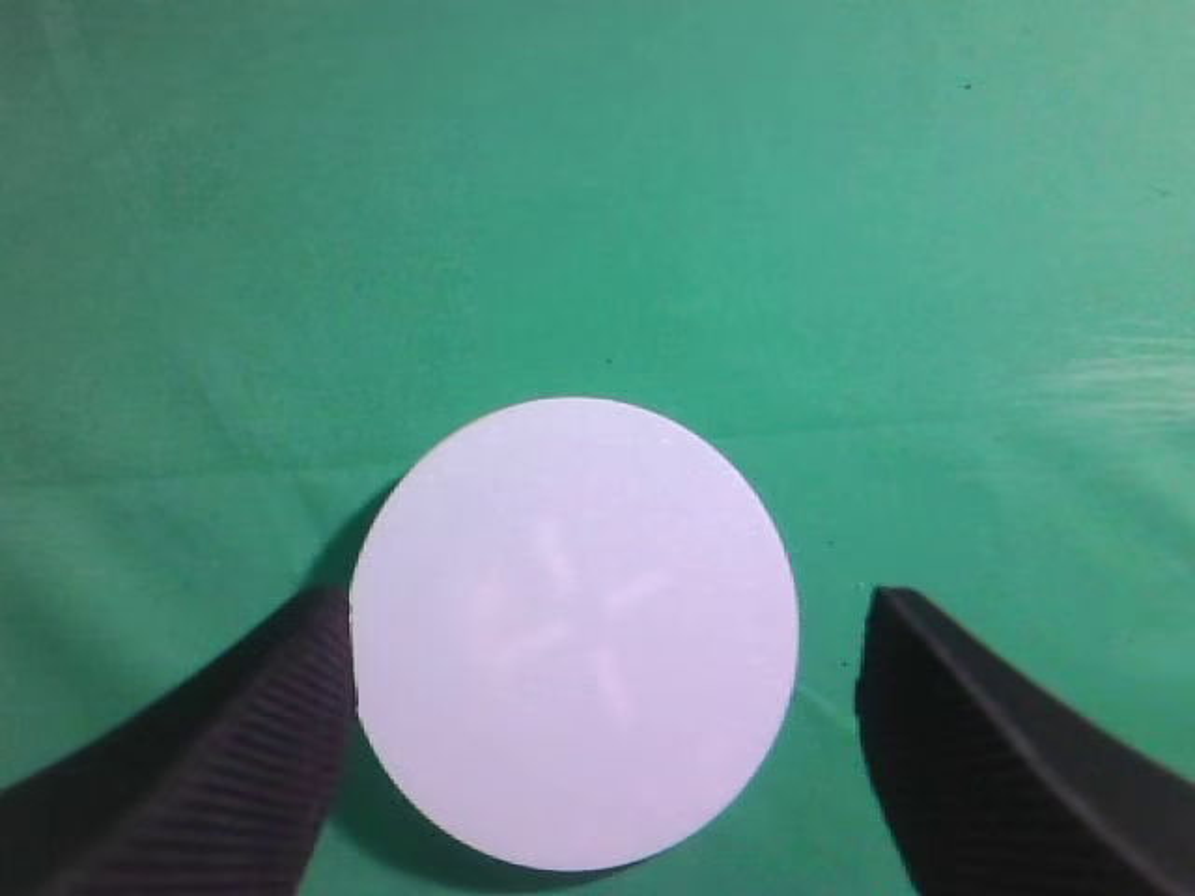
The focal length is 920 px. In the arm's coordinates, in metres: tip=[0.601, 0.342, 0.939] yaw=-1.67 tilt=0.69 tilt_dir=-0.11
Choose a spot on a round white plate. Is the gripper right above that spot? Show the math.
Round white plate: pixel (574, 592)
Where the gripper would land: (602, 688)
Offset right in the picture: about -0.007 m
Offset up in the picture: about 0.023 m
Picture right, in the arm's axes = (cos(yaw), sin(yaw)) = (cos(-1.67), sin(-1.67)) = (-0.099, -0.995)
Picture up, in the arm's axes = (-sin(yaw), cos(yaw)) = (0.995, -0.099)
Move = offset right * picture right + offset up * picture up = -0.007 * (-0.099, -0.995) + 0.023 * (0.995, -0.099) = (0.024, 0.005) m
Target = tip + move = (0.601, 0.342) + (0.024, 0.005) = (0.625, 0.347) m
Length of the move = sqrt(0.024^2 + 0.005^2) = 0.025 m
Lined up (within 0.02 m)? 0.025 >= 0.02, so no
